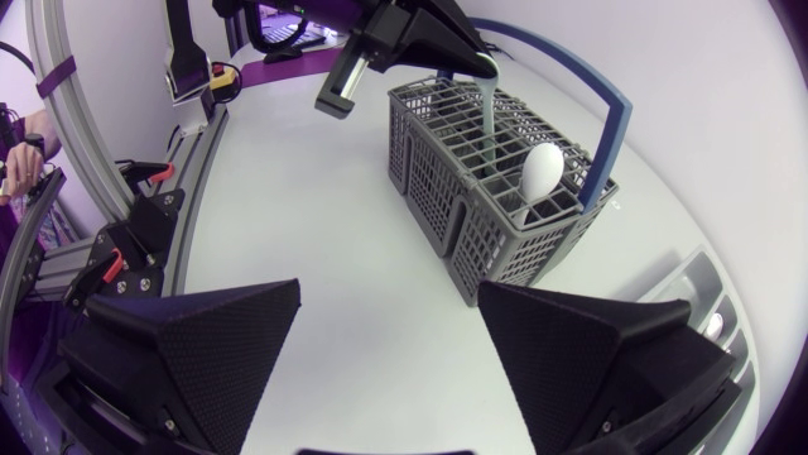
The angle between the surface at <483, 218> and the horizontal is 84 degrees.
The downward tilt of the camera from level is 50 degrees.
